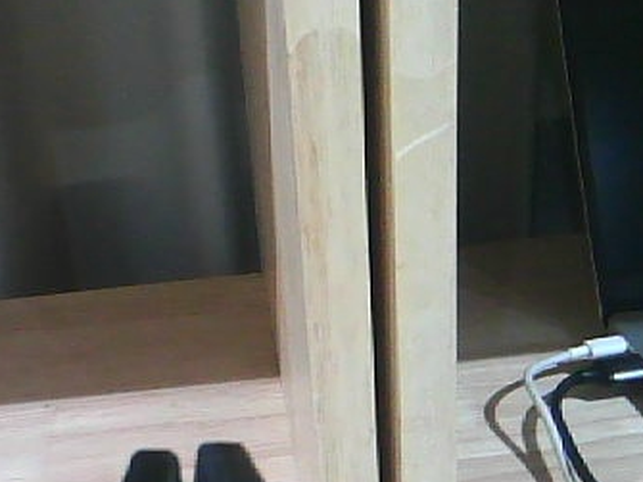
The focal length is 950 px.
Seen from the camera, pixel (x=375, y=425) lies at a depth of 0.277 m.
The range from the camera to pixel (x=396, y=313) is 0.268 m.
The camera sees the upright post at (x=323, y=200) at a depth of 0.249 m.
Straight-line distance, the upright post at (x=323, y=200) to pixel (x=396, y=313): 0.041 m.
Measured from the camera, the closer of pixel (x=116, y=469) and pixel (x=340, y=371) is pixel (x=340, y=371).
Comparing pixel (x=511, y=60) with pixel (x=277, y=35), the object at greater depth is pixel (x=511, y=60).
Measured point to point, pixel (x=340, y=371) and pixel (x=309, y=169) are 0.059 m apart.
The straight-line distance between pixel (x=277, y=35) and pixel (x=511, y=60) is 0.384 m.
